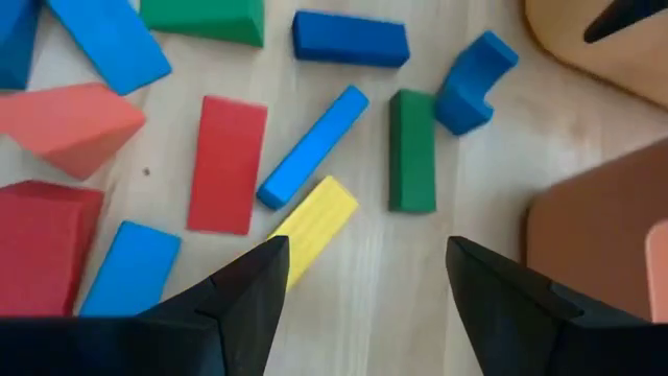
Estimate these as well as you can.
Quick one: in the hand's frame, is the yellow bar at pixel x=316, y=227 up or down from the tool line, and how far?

2.2cm down.

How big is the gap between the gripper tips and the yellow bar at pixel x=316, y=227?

About 6.3cm.

